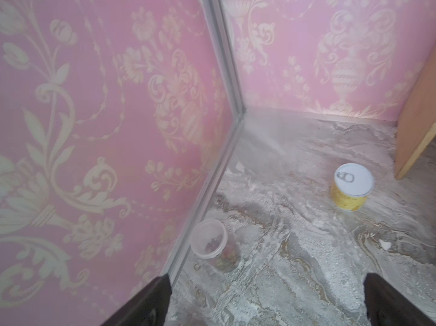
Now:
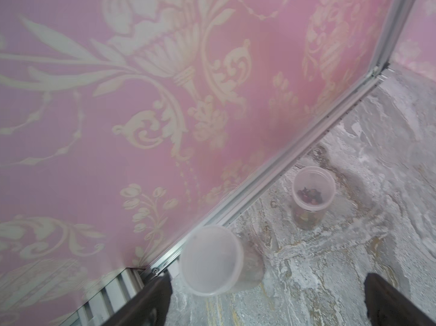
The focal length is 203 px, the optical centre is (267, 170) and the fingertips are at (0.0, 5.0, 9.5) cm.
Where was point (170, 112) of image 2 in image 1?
[42, 252]
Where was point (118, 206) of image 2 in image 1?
out of view
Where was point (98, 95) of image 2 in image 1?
out of view
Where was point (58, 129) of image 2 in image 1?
out of view
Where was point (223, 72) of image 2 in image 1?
[87, 191]
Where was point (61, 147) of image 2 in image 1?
out of view
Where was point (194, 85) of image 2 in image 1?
[60, 217]
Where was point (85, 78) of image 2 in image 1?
out of view
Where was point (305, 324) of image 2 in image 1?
out of view
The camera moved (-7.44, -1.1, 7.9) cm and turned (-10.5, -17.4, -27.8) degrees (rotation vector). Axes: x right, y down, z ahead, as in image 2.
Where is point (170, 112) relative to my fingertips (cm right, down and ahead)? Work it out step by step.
In image 1: (42, 252)
Lens distortion: small
With the camera's turn undone = (42, 252) rotated by (10.5, 17.4, 27.8) degrees = (146, 126)
Shift in x = 146 − 170 = -24 px
Pixels from centre = 146 − 267 = -121 px
Depth = (focal length × move right − pixels from centre × move ahead) / shift = (203 × (-7.44) − (-121) × 7.9) / (-24) = (-1510.32 − (-955.9)) / (-24) = -554.42 / (-24) = 23.1 cm
Right of the camera ≈ -11.0 cm
Down from the camera ≈ -6.2 cm
From the fingertips = (right, down, depth) − fingertips = (-11.0, -6.2, 23.1) − (0.0, 5.0, 9.5) = (-11.0, -11.2, 13.6) cm
Between the fingers? no
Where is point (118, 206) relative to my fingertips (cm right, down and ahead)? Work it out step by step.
In image 1: out of view, so can't triangulate
Depth by eye ≈ 26.3 cm
Right of the camera ≈ -19.4 cm
Down from the camera ≈ 4.5 cm
From the fingertips = (right, down, depth) − fingertips = (-19.4, 4.5, 26.3) − (0.0, 5.0, 9.5) = (-19.4, -0.5, 16.8) cm
Between the fingers? no
